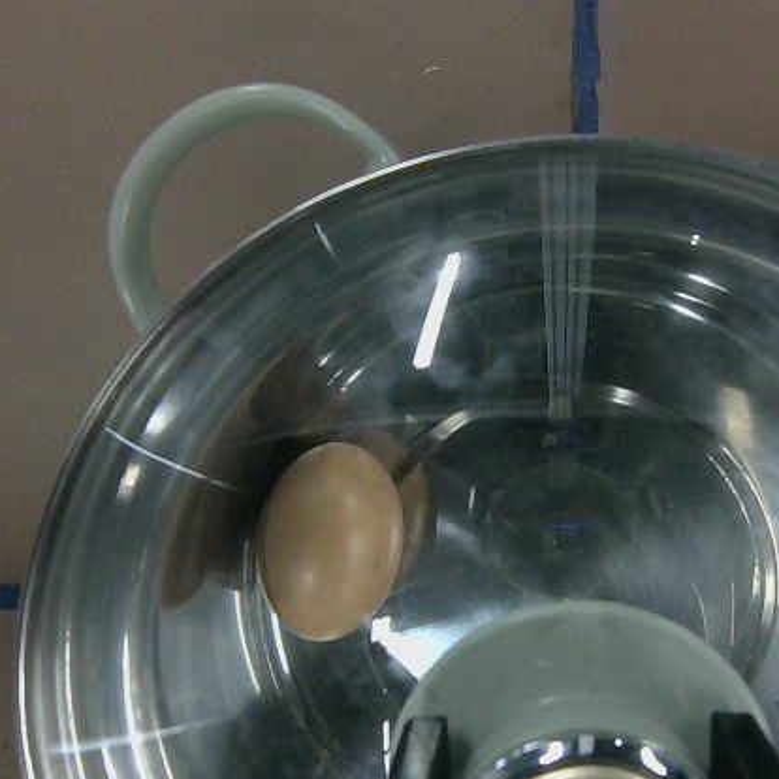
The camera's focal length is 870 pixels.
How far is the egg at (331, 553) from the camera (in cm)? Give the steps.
Actual size ≈ 5.6 cm
Opposite edges: (331, 443), (331, 638)
Size in pixels = 638 - 443 = 195 px
Distance = focal length * actual size / size in pixels = 870 * 5.6 / 195 = 25.0 cm
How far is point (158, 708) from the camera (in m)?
0.205
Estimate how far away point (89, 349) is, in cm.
31.7
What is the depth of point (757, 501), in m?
0.273
